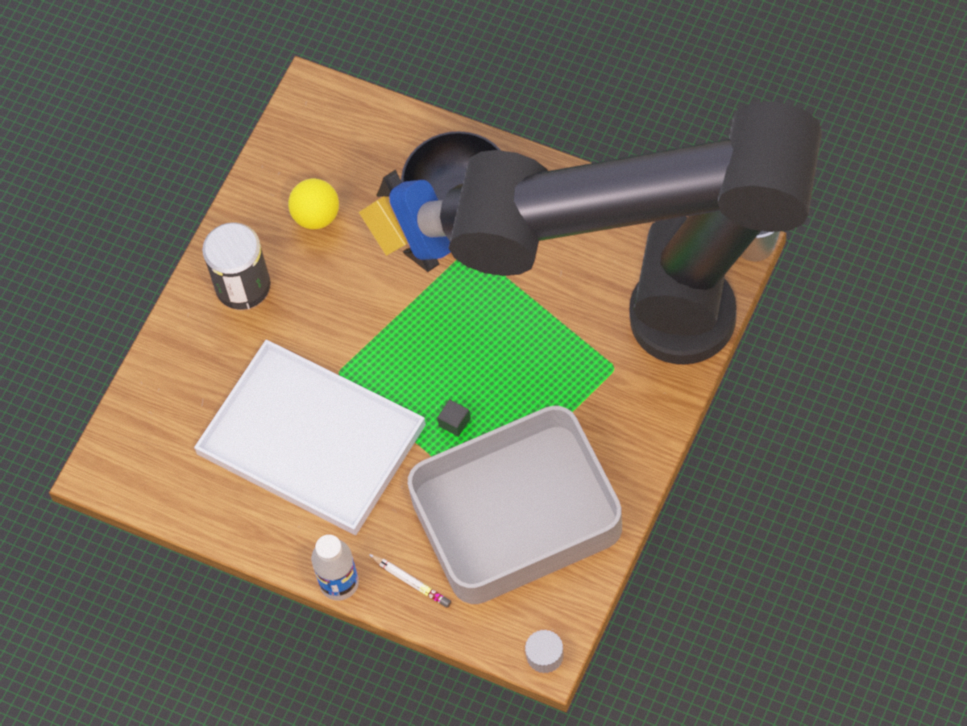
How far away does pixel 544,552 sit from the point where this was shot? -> about 11.7 ft
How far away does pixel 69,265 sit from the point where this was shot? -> about 16.0 ft
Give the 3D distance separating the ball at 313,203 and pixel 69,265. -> about 4.0 ft
